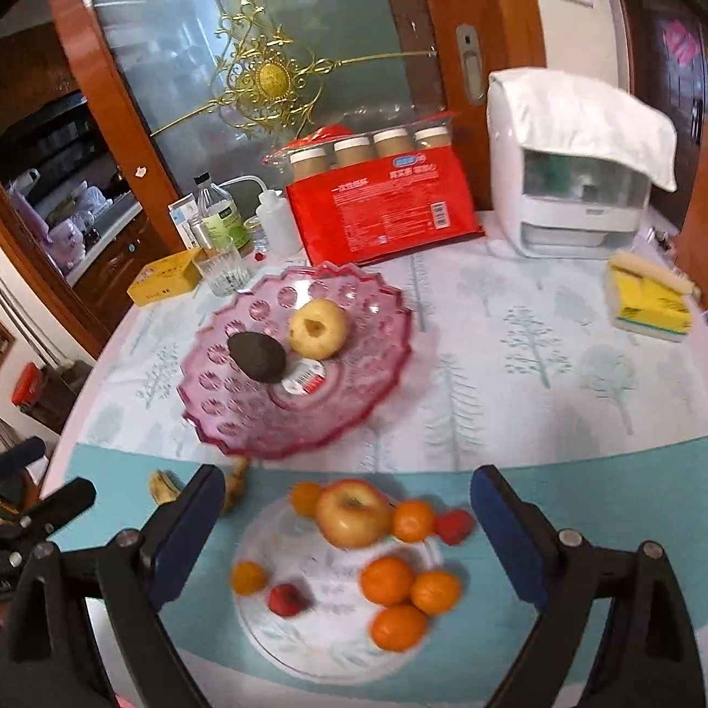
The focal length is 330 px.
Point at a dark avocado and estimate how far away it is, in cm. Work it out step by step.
Location: (257, 355)
Opposite edges: (243, 372), (272, 337)
Span in pixels = sqrt((272 - 243)**2 + (372 - 337)**2) = 45 px
True span ~ 5.4 cm
Depth = focal length * true span / span in pixels = 330 * 5.4 / 45 = 39.6 cm
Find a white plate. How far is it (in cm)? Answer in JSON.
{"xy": [325, 648], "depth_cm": 22.2}
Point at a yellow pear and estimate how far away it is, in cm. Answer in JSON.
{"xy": [318, 328], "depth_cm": 38.3}
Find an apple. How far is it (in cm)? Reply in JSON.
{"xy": [353, 512], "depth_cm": 24.4}
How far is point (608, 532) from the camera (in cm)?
21.7
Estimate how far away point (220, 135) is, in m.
0.516
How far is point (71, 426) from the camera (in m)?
0.471
